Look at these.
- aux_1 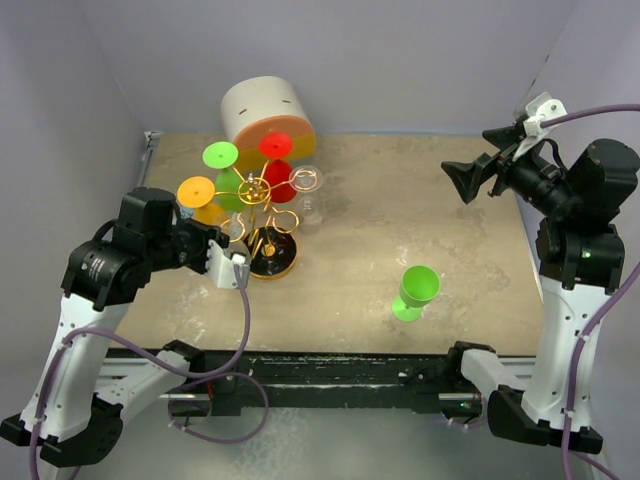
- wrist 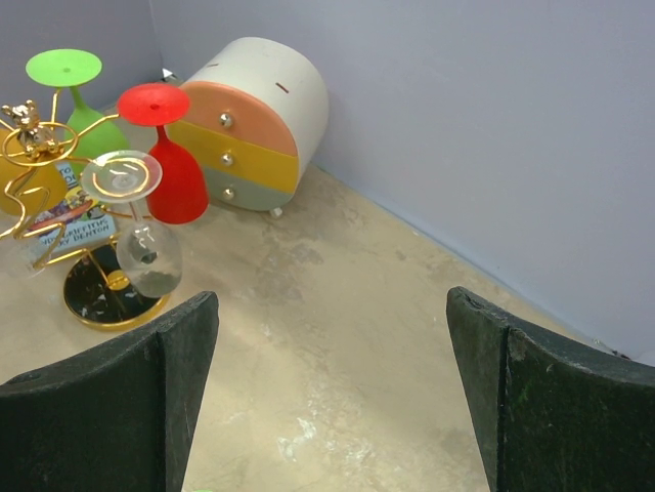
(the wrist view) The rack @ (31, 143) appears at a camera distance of 388 mm.
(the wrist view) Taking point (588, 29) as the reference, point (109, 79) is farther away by 433 mm.
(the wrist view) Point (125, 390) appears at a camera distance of 84 mm.
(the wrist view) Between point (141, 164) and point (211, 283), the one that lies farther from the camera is point (211, 283).
